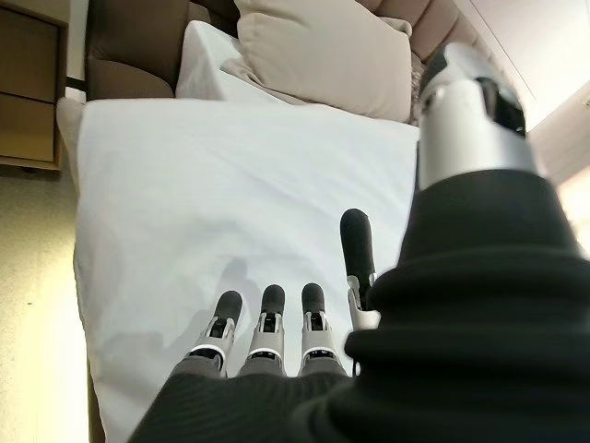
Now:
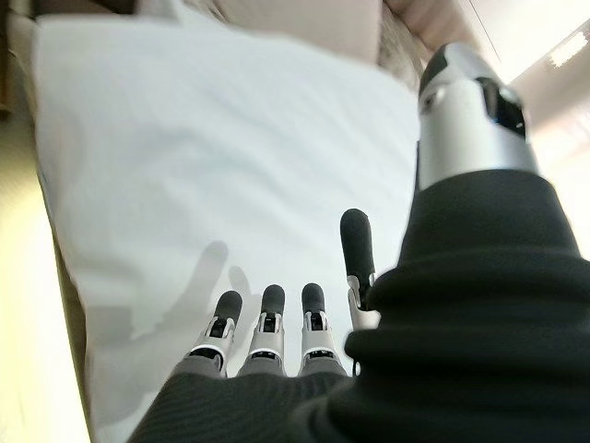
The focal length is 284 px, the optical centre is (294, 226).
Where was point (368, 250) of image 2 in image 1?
on the gripper
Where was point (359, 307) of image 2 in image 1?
on the gripper
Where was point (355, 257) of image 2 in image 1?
on the gripper
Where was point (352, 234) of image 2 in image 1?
on the gripper
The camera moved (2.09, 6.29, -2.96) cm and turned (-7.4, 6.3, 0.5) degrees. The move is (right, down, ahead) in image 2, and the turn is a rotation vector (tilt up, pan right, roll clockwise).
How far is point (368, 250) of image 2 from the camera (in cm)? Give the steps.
In image 1: it moves with the camera, so can't triangulate
Estimated depth ≈ 10.9 cm
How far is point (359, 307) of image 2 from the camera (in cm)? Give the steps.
In image 1: it moves with the camera, so can't triangulate
Estimated depth ≈ 11.0 cm
